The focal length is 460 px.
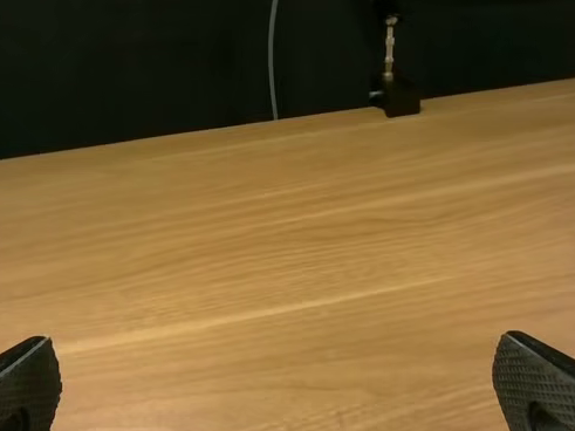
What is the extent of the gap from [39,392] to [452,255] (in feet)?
1.067

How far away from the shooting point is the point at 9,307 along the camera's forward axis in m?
0.334

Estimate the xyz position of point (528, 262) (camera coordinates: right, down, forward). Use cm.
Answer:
(17.6, 3.4, 34.2)

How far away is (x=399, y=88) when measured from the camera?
23.44 inches

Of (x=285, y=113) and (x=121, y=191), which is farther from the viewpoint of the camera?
(x=285, y=113)

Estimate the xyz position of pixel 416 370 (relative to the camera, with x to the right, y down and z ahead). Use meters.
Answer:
(0.074, 0.089, 0.270)

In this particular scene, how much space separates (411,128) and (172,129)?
0.351 m

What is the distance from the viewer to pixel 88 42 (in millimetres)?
604

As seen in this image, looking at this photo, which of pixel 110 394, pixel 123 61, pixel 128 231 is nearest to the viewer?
pixel 110 394

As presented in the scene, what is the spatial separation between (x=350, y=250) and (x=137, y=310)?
16.8 cm

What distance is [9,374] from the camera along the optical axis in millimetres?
68

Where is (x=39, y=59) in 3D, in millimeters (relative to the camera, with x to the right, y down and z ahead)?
(-341, -215, 602)

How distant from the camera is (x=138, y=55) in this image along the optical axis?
62.5 centimetres

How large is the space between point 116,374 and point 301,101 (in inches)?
20.70

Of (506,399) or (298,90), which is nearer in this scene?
(506,399)

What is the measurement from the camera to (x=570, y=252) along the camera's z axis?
34.8 centimetres

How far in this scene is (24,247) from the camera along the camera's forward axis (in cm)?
39.9

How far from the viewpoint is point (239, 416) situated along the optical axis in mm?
251

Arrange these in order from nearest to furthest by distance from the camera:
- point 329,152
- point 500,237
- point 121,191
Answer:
point 500,237 → point 121,191 → point 329,152

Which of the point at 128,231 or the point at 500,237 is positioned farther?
the point at 128,231

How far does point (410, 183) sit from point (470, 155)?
3.58 inches

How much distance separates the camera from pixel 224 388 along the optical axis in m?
0.266

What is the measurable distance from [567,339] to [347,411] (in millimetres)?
142
